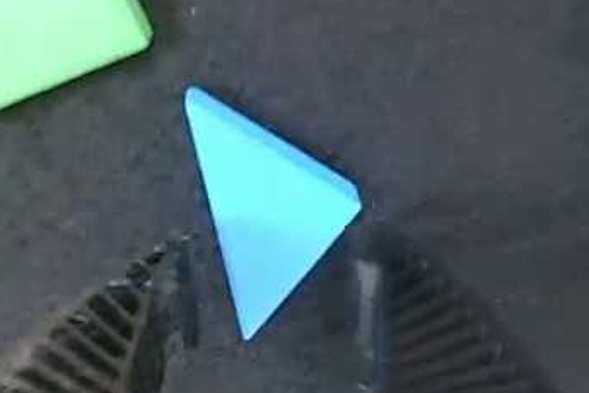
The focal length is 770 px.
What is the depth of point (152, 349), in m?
0.110
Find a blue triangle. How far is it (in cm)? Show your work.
Pixel: (280, 205)
Opposite edges: (211, 215), (347, 181)
Apparent size = sqrt((347 - 211)^2 + (215 - 181)^2) = 140 px
Real size ≈ 2.6 cm
Distance from the camera = focal length * real size / apparent size = 770 * 2.6 / 140 = 14.3 cm
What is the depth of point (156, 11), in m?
0.135
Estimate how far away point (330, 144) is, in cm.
14.6
